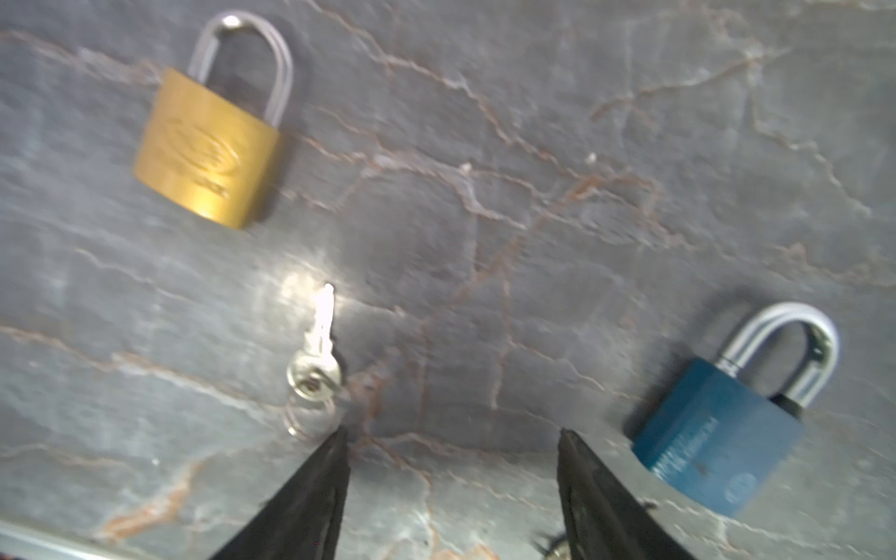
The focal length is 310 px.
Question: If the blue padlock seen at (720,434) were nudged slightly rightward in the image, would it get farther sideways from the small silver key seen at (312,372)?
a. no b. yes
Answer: b

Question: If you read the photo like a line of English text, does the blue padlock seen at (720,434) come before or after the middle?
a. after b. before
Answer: a

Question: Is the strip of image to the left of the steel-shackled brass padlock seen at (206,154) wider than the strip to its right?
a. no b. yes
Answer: a

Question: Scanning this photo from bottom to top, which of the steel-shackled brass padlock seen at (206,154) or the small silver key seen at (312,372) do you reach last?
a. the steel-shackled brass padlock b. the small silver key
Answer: a

